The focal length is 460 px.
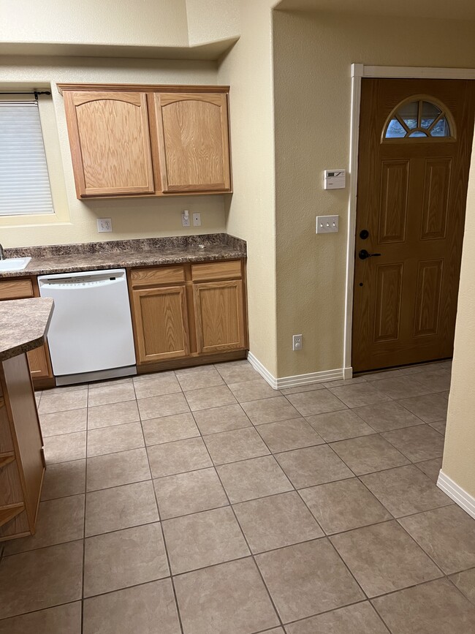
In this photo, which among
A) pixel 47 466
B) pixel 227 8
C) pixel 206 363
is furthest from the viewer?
pixel 206 363

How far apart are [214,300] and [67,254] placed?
1276 millimetres

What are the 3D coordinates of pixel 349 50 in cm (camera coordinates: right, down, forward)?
(69, -165, 283)

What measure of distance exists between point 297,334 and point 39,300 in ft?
5.59

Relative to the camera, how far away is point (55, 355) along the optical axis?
3385mm

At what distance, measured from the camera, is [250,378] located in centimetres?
352

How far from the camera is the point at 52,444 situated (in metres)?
2.70

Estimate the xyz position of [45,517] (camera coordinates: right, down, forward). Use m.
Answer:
(-0.88, 0.92, 2.10)

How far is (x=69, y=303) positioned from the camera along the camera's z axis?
328cm

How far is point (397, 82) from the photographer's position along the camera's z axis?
297 centimetres

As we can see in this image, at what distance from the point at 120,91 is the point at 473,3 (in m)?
2.31

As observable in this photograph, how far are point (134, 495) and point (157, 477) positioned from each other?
0.17 meters

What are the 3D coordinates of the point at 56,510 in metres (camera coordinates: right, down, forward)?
(-0.85, 0.90, 2.14)

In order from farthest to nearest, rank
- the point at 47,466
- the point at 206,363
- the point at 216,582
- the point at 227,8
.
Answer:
the point at 206,363, the point at 227,8, the point at 47,466, the point at 216,582

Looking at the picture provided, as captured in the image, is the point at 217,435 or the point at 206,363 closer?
the point at 217,435

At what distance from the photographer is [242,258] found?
3594 mm

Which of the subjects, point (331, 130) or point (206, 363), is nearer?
point (331, 130)

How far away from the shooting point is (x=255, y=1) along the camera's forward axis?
2822 mm

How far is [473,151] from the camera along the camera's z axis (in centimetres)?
179

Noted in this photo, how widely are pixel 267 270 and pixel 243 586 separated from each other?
6.57 ft

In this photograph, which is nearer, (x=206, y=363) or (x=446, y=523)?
(x=446, y=523)

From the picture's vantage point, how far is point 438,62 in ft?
9.78

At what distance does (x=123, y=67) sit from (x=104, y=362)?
2283 mm
